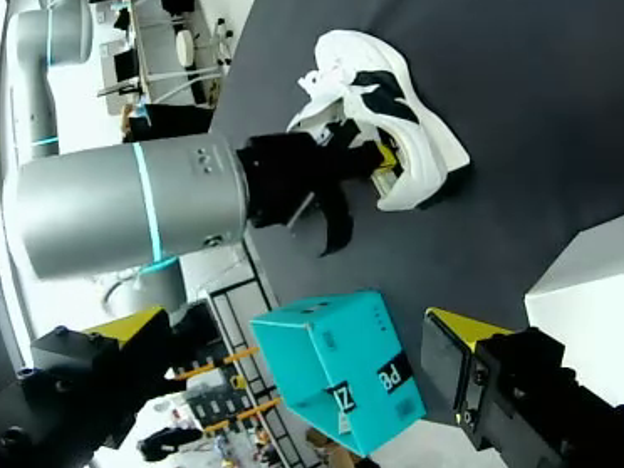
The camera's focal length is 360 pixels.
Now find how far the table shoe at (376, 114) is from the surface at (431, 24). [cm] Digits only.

13.6

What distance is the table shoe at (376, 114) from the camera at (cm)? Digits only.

37.7

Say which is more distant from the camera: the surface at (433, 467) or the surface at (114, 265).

surface at (433, 467)

